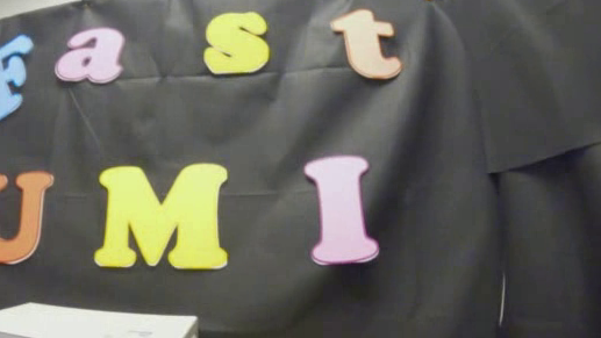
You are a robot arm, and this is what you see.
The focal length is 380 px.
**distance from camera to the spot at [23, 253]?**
approx. 30.3 inches

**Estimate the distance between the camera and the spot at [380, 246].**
approx. 34.0 inches

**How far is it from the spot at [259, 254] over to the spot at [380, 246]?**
approx. 11.5 inches

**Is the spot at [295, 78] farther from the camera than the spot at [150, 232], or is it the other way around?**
the spot at [295, 78]

